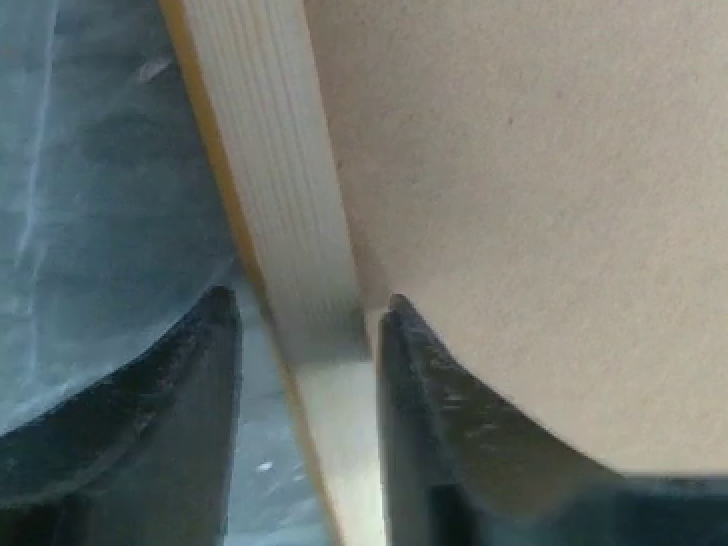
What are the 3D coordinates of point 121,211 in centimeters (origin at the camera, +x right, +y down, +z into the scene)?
(-3.8, -1.0, 13.4)

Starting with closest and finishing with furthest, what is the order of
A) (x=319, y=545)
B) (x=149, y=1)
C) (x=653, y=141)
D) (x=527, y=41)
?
(x=149, y=1), (x=527, y=41), (x=653, y=141), (x=319, y=545)

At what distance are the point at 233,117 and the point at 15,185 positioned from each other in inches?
1.32

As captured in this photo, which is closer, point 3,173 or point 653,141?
point 3,173

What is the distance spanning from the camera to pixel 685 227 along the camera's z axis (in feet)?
0.616

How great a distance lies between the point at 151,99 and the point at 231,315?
0.116 feet

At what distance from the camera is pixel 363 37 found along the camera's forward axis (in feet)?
0.410

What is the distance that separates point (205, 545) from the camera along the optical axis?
0.380 feet

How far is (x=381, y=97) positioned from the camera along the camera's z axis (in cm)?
13.3

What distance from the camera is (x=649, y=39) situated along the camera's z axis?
5.83 inches

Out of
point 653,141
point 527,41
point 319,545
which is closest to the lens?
point 527,41

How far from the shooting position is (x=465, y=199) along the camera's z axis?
0.155 metres

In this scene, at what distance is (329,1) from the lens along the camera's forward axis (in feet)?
0.391

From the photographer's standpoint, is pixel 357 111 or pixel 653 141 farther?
pixel 653 141

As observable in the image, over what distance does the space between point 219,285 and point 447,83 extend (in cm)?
5.3

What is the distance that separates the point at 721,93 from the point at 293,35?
0.092m

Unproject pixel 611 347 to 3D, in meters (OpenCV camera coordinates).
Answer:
(0.058, 0.017, 0.206)

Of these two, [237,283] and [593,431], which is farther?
[593,431]

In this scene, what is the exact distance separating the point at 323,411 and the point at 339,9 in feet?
0.266

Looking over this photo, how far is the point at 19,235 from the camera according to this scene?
0.129 metres

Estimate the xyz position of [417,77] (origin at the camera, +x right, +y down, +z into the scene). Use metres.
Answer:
(0.008, -0.031, 0.134)

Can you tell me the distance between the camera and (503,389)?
19.9cm
